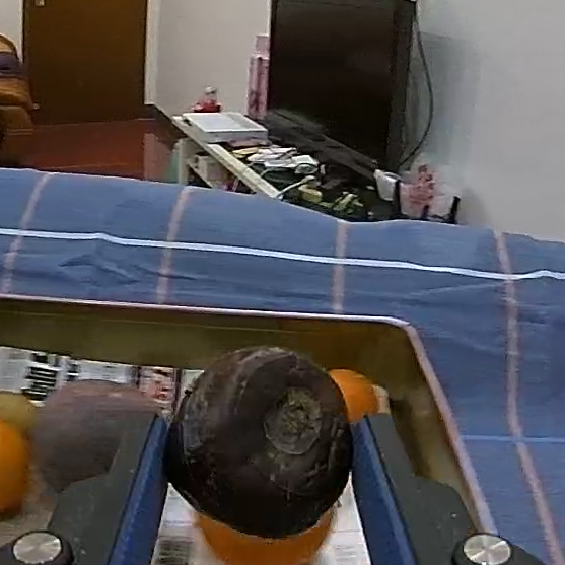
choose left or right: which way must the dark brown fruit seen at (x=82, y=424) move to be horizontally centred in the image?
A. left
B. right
B. right
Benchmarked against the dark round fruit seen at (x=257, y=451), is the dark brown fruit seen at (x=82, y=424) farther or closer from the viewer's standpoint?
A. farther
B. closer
A. farther
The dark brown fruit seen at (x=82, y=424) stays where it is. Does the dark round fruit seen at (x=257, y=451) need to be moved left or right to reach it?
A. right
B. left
B. left
